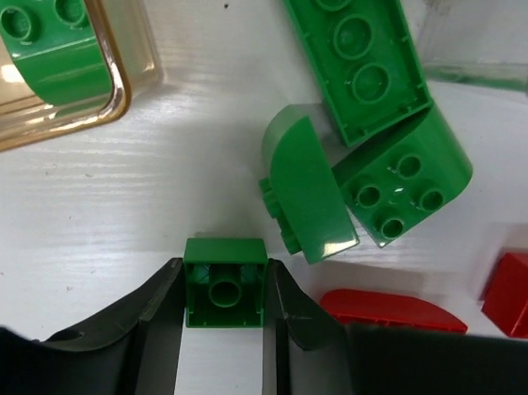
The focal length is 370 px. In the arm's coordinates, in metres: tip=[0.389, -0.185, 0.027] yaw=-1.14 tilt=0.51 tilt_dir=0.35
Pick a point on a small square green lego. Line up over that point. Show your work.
Small square green lego: at (226, 293)
Where the gripper would land: (216, 270)
Error right in the picture ~ 0.004 m
Error up in the picture ~ -0.006 m
Picture right, in the arm's axes = (cos(yaw), sin(yaw)) = (cos(-1.14), sin(-1.14)) = (0.418, -0.909)
Picture up, in the arm's axes = (-sin(yaw), cos(yaw)) = (0.909, 0.418)
Move = error right * picture right + error up * picture up = 0.004 * (0.418, -0.909) + (-0.006) * (0.909, 0.418) = (-0.004, -0.006) m
Goal = tip + move = (0.389, -0.185) + (-0.004, -0.006) = (0.385, -0.191) m
Length of the move = sqrt((-0.004)**2 + (-0.006)**2) = 0.007 m
Lined up before the move (within 0.02 m)? 0.007 < 0.02, so yes
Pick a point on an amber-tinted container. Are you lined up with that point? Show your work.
Amber-tinted container: at (123, 99)
Where the gripper would land: (216, 270)
Error right in the picture ~ -0.017 m
Error up in the picture ~ 0.067 m
Picture right, in the arm's axes = (cos(yaw), sin(yaw)) = (cos(-1.14), sin(-1.14)) = (0.418, -0.909)
Picture up, in the arm's axes = (-sin(yaw), cos(yaw)) = (0.909, 0.418)
Move = error right * picture right + error up * picture up = -0.017 * (0.418, -0.909) + 0.067 * (0.909, 0.418) = (0.054, 0.043) m
Goal = tip + move = (0.389, -0.185) + (0.054, 0.043) = (0.443, -0.142) m
Length of the move = sqrt(0.054**2 + 0.043**2) = 0.069 m
Lined up (within 0.02 m)? 0.069 >= 0.02, so no
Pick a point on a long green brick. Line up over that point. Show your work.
Long green brick: at (353, 61)
Where the gripper would land: (216, 270)
Error right in the picture ~ 0.047 m
Error up in the picture ~ 0.078 m
Picture right, in the arm's axes = (cos(yaw), sin(yaw)) = (cos(-1.14), sin(-1.14)) = (0.418, -0.909)
Picture up, in the arm's axes = (-sin(yaw), cos(yaw)) = (0.909, 0.418)
Move = error right * picture right + error up * picture up = 0.047 * (0.418, -0.909) + 0.078 * (0.909, 0.418) = (0.091, -0.010) m
Goal = tip + move = (0.389, -0.185) + (0.091, -0.010) = (0.480, -0.195) m
Length of the move = sqrt(0.091**2 + (-0.010)**2) = 0.092 m
Lined up before the move (within 0.02 m)? 0.092 >= 0.02, so no
